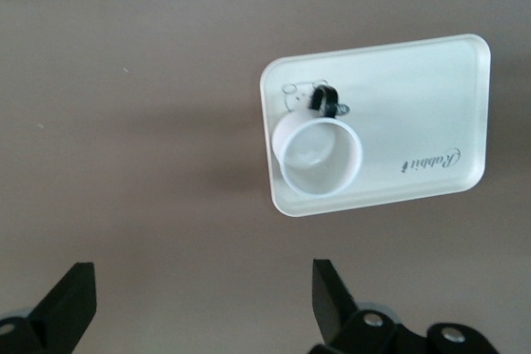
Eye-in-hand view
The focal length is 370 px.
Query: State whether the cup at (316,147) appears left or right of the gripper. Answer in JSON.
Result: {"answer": "right"}
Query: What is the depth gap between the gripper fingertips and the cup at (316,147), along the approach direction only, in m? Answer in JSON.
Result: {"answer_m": 0.339}
